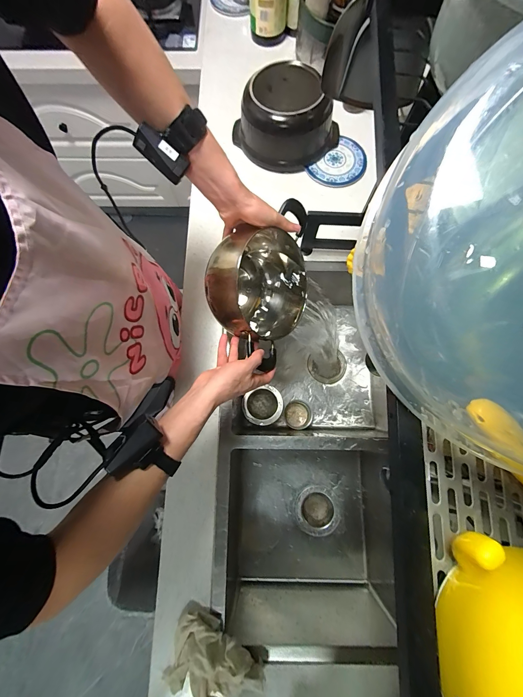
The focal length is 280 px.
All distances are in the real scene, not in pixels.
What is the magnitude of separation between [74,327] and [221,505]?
0.430m

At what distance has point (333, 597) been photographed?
599mm

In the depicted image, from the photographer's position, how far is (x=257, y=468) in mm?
711

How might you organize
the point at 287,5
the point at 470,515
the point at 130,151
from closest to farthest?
the point at 470,515 < the point at 287,5 < the point at 130,151

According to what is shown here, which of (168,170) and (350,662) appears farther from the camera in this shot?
(350,662)

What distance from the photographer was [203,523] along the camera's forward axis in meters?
0.531

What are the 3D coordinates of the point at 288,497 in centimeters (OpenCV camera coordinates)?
(6.7, 37.3, 69.5)

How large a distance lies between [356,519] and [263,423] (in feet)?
1.059

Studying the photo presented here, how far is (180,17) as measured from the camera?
1.005 metres

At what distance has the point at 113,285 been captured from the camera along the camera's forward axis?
30.7 centimetres

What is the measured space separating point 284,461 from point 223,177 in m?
0.637

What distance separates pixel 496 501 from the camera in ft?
0.565

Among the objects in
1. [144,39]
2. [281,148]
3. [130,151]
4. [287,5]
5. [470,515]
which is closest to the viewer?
[470,515]

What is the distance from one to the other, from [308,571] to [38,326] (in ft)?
2.428

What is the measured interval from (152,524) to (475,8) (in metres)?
0.954

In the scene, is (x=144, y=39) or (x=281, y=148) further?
(x=281, y=148)

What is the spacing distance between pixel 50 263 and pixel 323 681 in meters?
0.717

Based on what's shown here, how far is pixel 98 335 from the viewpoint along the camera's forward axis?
0.305 metres

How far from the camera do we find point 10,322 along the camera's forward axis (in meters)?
0.202

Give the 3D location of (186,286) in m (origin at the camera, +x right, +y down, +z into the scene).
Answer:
(-0.177, -0.147, 0.654)

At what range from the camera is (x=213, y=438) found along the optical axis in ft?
1.876

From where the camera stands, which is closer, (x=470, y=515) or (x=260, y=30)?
(x=470, y=515)

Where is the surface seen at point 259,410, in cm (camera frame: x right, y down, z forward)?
(-0.6, 16.9, 76.0)
